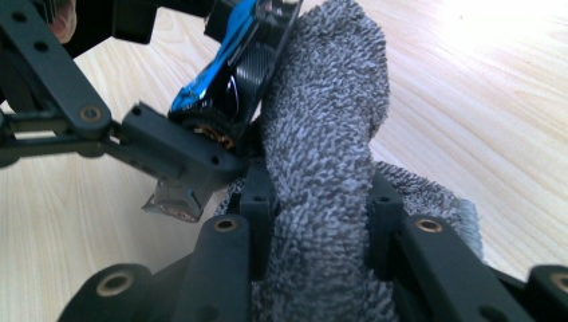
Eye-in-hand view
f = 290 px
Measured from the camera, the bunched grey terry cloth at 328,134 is 8 centimeters away.
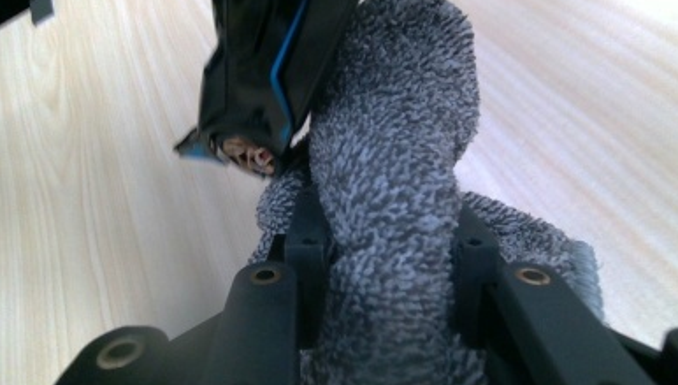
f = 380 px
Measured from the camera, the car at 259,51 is 9 centimeters away.
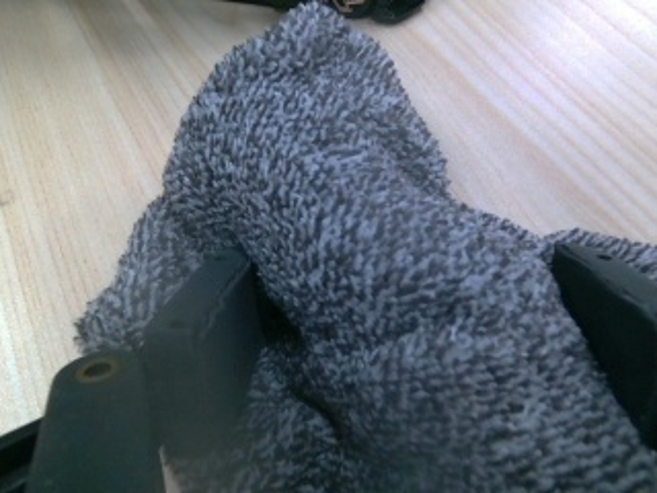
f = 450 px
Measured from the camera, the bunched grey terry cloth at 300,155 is 9 centimeters away.
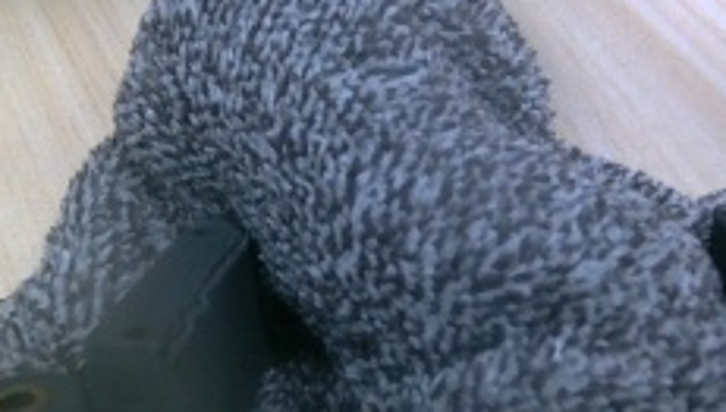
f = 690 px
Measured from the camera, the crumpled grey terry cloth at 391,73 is 9 centimeters away.
